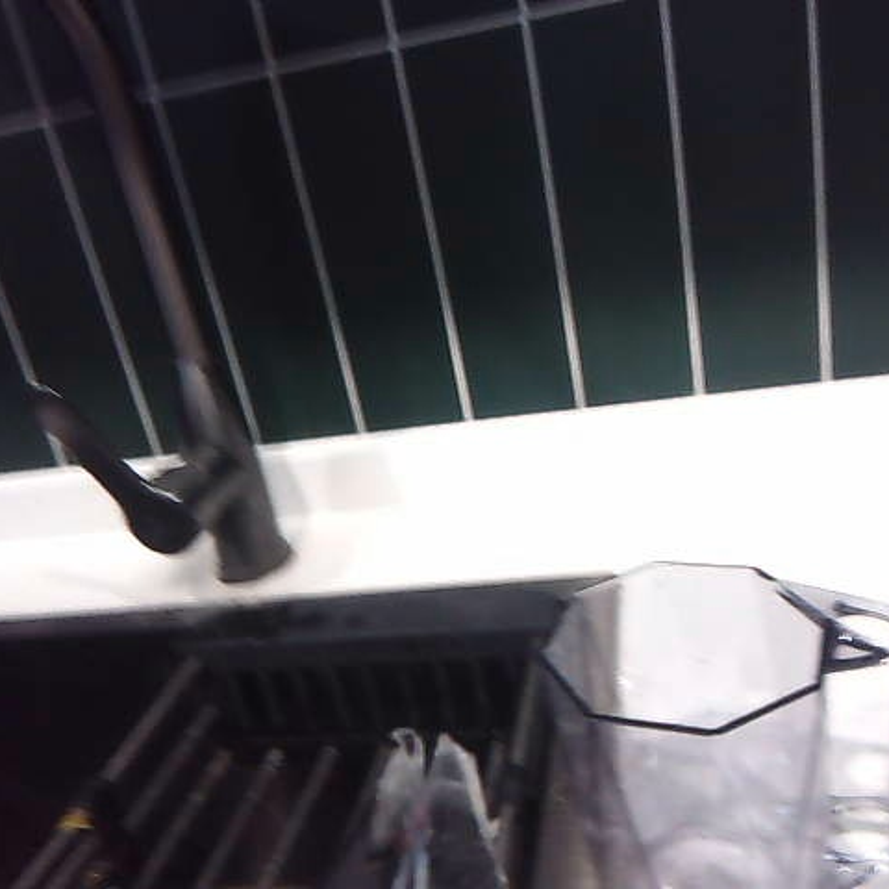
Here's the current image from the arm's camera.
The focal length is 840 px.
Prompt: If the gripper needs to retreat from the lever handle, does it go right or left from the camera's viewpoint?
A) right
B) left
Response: A

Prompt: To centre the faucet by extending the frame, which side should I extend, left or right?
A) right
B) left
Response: B

